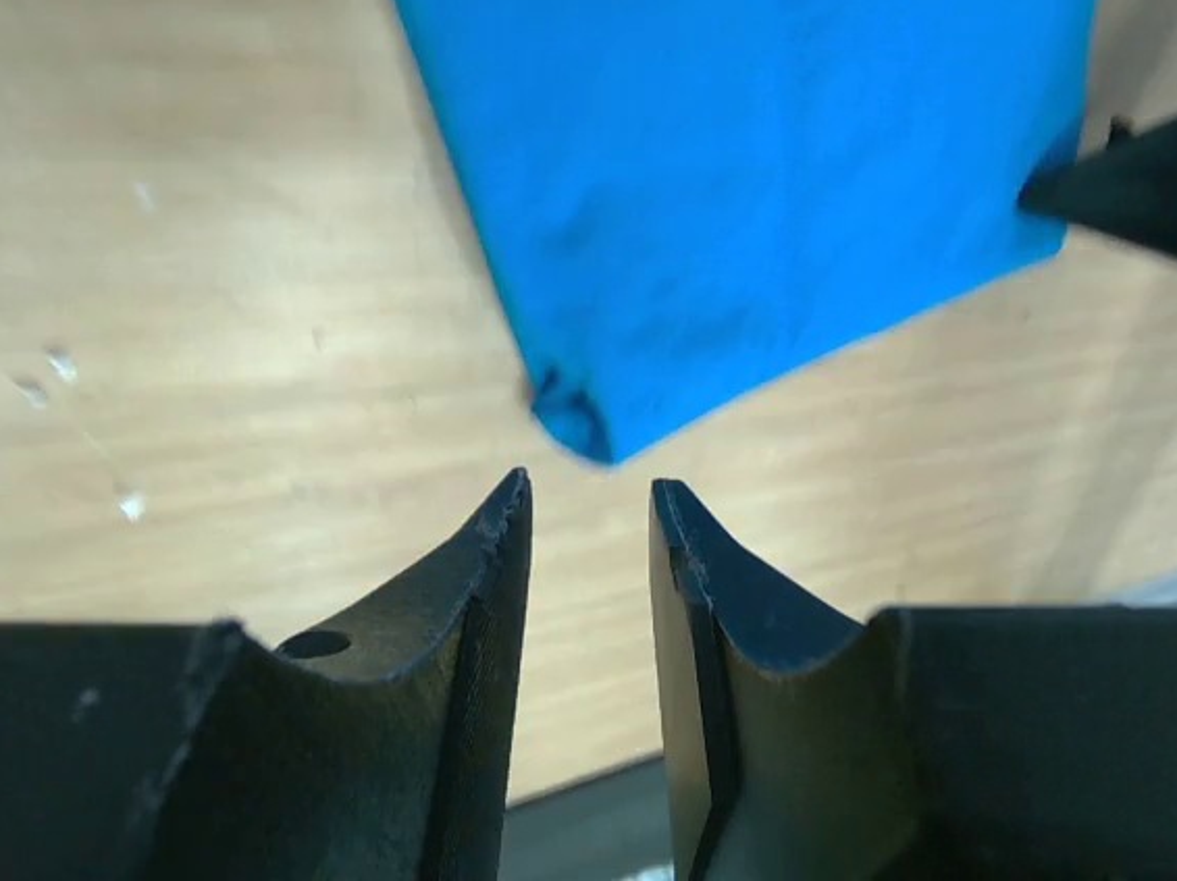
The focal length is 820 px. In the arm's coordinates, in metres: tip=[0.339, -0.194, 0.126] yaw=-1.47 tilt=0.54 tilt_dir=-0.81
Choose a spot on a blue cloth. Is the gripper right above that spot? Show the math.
Blue cloth: pixel (747, 117)
Going straight down, the gripper lands at: (426, 259)
Offset right in the image ≈ 0.100 m
Offset up in the image ≈ 0.033 m
Image right, in the arm's axes = (cos(yaw), sin(yaw)) = (cos(-1.47), sin(-1.47)) = (0.101, -0.995)
Image up, in the arm's axes = (-sin(yaw), cos(yaw)) = (0.995, 0.101)
Move = offset right × image right + offset up × image up = 0.100 × (0.101, -0.995) + 0.033 × (0.995, 0.101) = (0.043, -0.096) m
Target = tip + move = (0.339, -0.194) + (0.043, -0.096) = (0.382, -0.290) m
Length of the move = √(0.043² + (-0.096)²) = 0.105 m
Lined up (within 0.02 m)? 0.105 ≥ 0.02, so no
